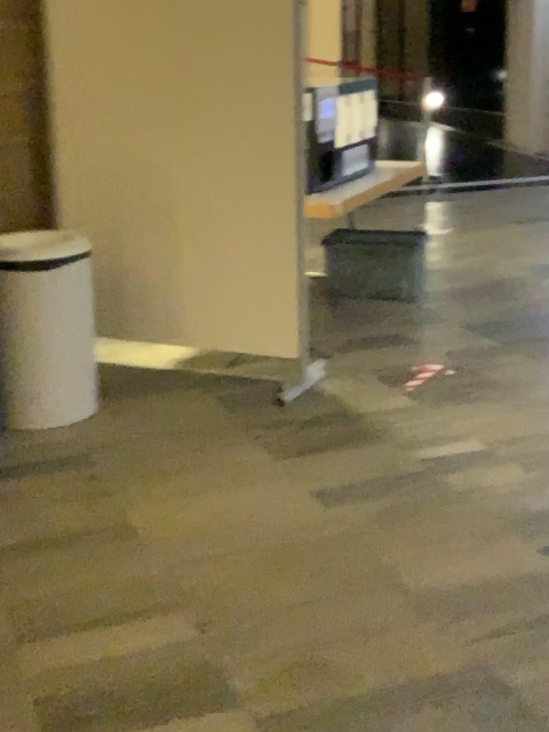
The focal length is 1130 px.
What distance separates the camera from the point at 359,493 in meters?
3.87

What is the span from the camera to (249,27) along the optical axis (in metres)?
4.55

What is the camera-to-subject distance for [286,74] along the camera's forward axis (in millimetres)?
4600

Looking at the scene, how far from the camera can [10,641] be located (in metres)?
3.00

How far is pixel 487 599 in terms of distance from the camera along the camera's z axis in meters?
3.17

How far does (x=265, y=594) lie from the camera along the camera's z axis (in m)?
3.23

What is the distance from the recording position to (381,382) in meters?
4.99

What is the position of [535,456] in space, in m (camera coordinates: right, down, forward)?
(0.93, 0.32, 4.14)

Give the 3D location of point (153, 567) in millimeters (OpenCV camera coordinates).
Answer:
(-353, 583, 3392)

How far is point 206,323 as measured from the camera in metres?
4.91

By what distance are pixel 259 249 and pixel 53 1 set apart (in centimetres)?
141

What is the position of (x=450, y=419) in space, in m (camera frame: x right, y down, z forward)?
(0.69, 0.21, 4.55)

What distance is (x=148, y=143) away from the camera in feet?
15.8
